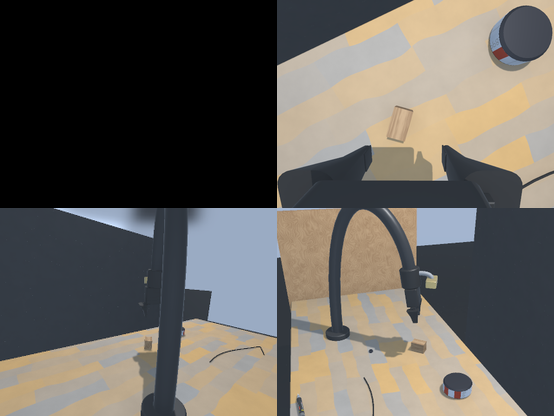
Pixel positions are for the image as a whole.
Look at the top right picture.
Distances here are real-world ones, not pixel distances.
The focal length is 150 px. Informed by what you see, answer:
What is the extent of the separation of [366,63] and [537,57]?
0.27 metres

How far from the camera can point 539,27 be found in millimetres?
223

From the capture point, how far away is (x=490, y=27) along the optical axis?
0.837 feet

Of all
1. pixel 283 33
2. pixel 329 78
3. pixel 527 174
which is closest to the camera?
pixel 329 78

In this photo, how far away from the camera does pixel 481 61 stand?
0.26 metres

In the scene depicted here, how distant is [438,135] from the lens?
259 mm

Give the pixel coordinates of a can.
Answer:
[521, 35]

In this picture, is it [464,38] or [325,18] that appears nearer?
[464,38]

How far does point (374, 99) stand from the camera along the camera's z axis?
0.825 ft

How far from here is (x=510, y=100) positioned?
262 mm

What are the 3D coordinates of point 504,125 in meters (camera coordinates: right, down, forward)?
(0.160, 0.039, 0.263)

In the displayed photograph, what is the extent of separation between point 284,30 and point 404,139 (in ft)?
2.46

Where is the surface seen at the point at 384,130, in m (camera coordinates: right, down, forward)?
(-0.053, 0.046, 0.254)

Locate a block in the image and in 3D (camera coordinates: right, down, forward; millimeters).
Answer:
(399, 123), at (-24, 29, 220)

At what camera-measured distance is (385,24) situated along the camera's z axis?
0.811 ft

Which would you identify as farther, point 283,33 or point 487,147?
point 283,33

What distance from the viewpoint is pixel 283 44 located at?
26.88 inches

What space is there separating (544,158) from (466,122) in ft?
0.53

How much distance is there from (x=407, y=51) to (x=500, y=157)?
0.819 feet
